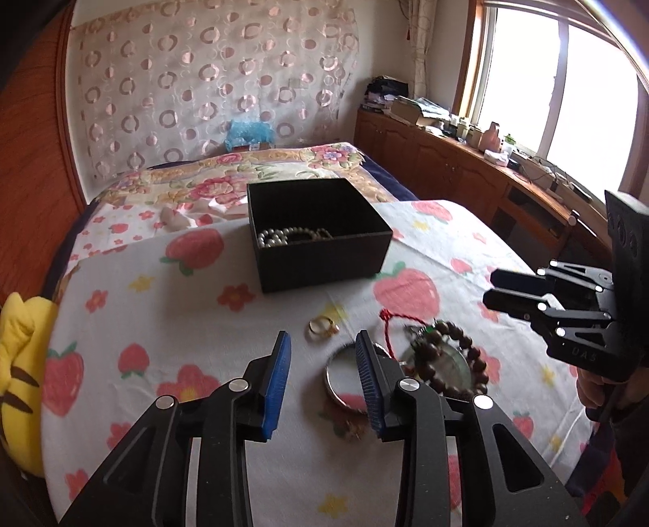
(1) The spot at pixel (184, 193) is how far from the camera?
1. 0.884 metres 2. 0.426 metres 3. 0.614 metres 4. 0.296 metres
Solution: 1
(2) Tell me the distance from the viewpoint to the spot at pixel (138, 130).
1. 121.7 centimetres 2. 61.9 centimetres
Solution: 1
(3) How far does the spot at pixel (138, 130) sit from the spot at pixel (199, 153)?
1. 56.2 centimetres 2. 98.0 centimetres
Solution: 1
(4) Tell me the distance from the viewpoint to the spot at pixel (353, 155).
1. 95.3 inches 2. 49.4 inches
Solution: 2
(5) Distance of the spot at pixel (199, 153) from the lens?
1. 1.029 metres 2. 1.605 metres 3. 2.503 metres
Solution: 2
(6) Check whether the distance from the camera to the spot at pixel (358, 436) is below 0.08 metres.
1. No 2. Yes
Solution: 1
